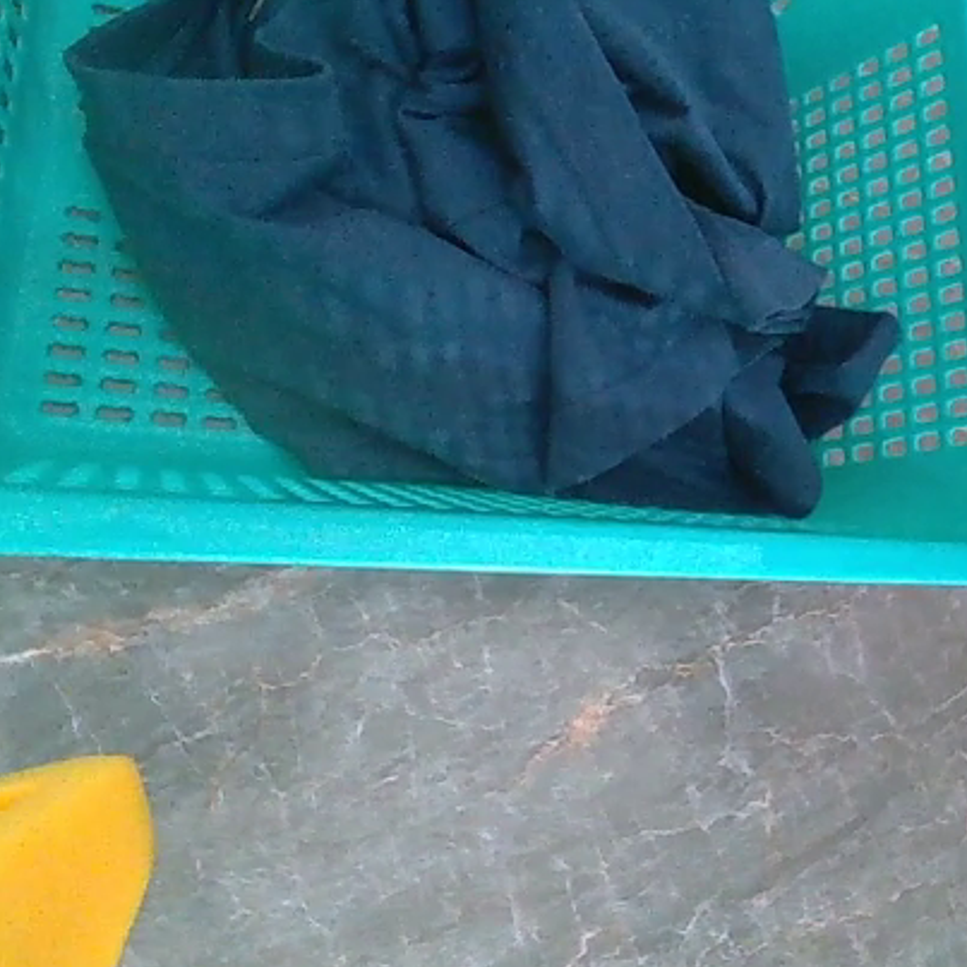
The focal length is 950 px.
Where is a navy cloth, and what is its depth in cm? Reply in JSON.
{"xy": [447, 157], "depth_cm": 29.8}
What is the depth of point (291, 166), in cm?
27.9
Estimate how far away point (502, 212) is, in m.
0.298
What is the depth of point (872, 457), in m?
0.360
